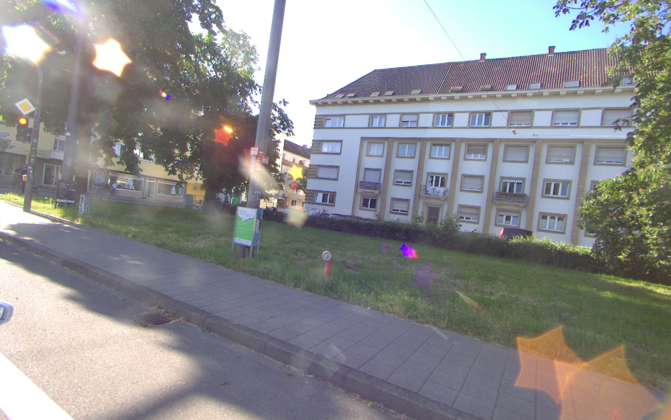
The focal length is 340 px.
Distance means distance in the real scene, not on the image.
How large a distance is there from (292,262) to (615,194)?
34.1 feet

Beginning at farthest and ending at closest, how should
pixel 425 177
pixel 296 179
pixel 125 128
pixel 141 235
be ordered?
pixel 296 179
pixel 425 177
pixel 125 128
pixel 141 235

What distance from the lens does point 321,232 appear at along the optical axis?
70.3 feet

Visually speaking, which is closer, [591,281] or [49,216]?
[49,216]

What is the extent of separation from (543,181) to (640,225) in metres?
24.4

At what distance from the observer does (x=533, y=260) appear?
18.4 m

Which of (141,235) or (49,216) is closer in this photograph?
(141,235)

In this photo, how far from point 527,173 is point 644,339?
105 feet

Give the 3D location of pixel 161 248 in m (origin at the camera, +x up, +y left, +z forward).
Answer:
(-0.69, 4.29, 8.45)

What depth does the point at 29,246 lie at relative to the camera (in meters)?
7.05

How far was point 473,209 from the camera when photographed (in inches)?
1403

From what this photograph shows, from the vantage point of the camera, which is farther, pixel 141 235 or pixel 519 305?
pixel 141 235

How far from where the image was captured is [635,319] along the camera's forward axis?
6612 millimetres

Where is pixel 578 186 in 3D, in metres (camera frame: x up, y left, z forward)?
(2.91, -21.88, 31.29)

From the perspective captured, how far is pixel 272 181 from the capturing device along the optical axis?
1248 inches

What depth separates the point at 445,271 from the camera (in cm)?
1067

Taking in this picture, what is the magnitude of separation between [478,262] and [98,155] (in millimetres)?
16659

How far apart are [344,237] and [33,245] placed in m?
14.0

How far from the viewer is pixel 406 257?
43.1 ft

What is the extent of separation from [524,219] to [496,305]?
3094cm

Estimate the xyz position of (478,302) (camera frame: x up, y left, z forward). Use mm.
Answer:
(-1481, -2613, 6377)

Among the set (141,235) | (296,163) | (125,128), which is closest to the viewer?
(141,235)

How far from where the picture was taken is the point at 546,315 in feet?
19.6
